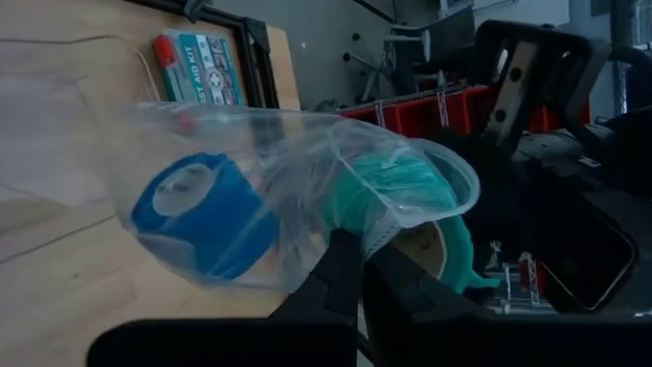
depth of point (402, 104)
about 188.0 cm
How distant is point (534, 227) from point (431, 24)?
about 318.6 cm
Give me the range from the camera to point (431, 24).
about 293.4 cm
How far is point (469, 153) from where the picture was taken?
about 18.7 cm
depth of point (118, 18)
about 44.4 cm
